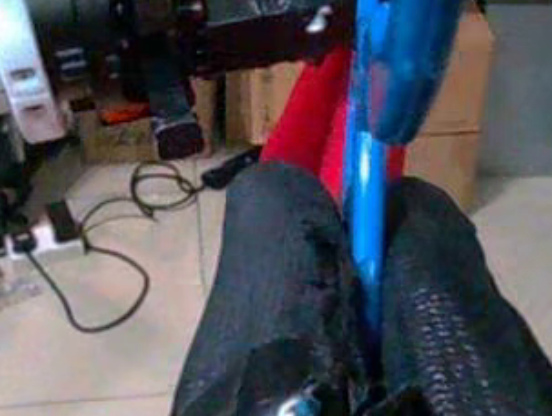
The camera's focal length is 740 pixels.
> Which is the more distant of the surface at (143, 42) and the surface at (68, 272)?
The surface at (68, 272)
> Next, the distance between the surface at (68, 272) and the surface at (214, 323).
130.6 cm
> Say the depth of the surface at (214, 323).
7.0 cm
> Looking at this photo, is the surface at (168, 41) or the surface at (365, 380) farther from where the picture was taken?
The surface at (168, 41)
